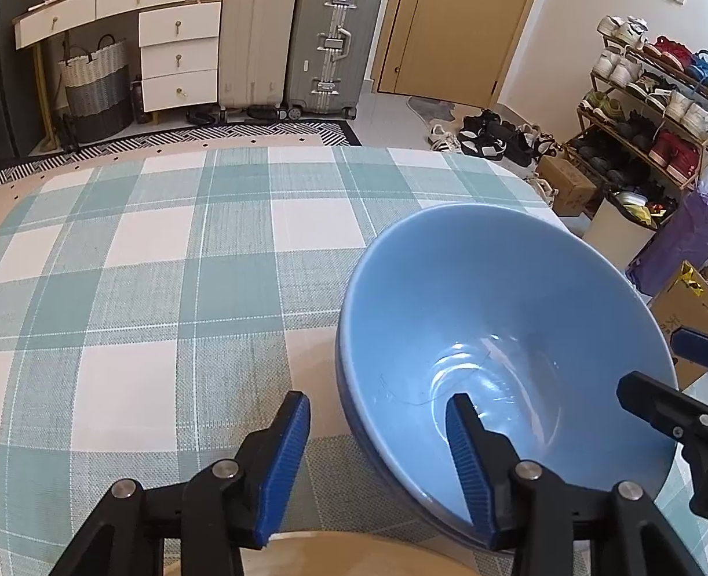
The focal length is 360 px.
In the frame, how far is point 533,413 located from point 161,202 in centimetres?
42.6

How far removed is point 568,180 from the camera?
155.2 centimetres

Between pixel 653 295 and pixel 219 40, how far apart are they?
2.523 meters

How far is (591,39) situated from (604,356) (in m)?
2.798

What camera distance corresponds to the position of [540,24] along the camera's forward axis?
6.802 ft

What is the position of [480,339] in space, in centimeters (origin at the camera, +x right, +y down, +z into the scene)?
(8.2, 3.3, 22.1)

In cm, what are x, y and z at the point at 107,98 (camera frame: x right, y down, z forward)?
(-138.5, -107.0, 141.5)

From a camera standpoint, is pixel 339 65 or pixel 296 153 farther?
pixel 339 65

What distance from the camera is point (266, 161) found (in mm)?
456

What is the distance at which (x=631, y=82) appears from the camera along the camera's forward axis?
47.50 inches

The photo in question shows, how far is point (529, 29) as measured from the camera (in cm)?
216.7

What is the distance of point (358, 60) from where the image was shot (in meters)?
1.683

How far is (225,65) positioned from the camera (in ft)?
5.018

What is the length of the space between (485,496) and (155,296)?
30.2cm

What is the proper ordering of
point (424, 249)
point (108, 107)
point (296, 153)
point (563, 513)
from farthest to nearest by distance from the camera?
1. point (108, 107)
2. point (296, 153)
3. point (424, 249)
4. point (563, 513)

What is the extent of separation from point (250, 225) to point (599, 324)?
33.1 cm

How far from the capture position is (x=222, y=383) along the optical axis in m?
0.243

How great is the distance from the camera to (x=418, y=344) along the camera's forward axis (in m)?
0.203

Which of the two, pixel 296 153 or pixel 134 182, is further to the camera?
pixel 296 153

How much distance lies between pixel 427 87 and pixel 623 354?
293.0 cm

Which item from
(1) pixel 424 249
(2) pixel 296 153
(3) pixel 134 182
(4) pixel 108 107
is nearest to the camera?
(1) pixel 424 249

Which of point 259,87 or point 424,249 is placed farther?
point 259,87

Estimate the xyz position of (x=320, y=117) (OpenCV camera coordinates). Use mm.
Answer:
(-212, -1010, 1938)
